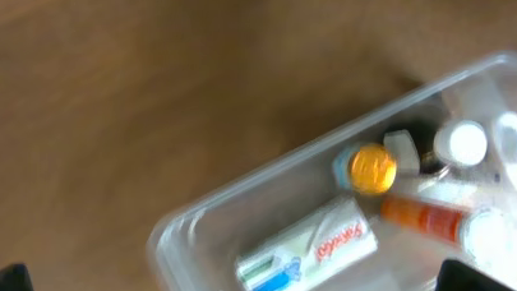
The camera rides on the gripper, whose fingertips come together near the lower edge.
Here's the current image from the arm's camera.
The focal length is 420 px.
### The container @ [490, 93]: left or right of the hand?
right

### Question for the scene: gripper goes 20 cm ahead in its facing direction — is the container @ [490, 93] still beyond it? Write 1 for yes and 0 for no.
1

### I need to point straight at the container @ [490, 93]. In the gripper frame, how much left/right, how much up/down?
21.7 cm right / 5.0 cm down

